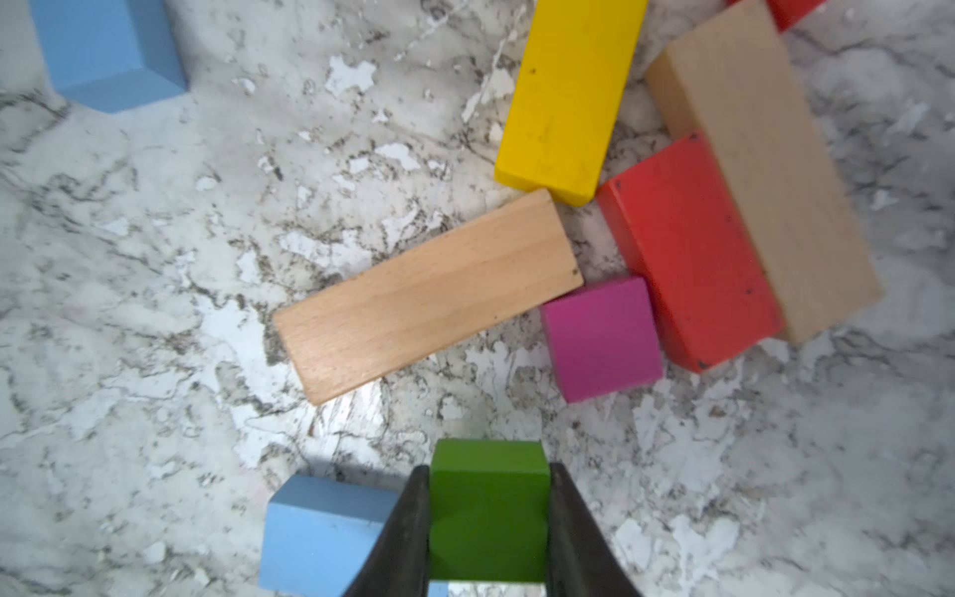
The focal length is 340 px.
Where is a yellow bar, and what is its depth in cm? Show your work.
Position in the image: (566, 93)
Opposite edges: (517, 78), (620, 105)
Size in pixels = √((620 − 517)² + (105 − 78)²) = 106 px
Actual size ≈ 3.0 cm
Distance from the camera = focal length × actual size ÷ size in pixels = 340 × 3.0 ÷ 106 = 9.6 cm
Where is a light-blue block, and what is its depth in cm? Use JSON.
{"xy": [326, 528], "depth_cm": 10.5}
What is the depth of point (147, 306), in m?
0.12
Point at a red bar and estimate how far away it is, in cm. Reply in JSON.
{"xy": [693, 248], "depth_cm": 9.7}
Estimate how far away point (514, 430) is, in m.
0.12
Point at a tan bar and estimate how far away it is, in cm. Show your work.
Position in the image: (429, 297)
Opposite edges: (291, 360), (566, 234)
Size in pixels = √((566 − 291)² + (360 − 234)²) = 302 px
Actual size ≈ 8.9 cm
Distance from the camera = focal length × actual size ÷ size in pixels = 340 × 8.9 ÷ 302 = 10.0 cm
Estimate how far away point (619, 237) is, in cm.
10.7
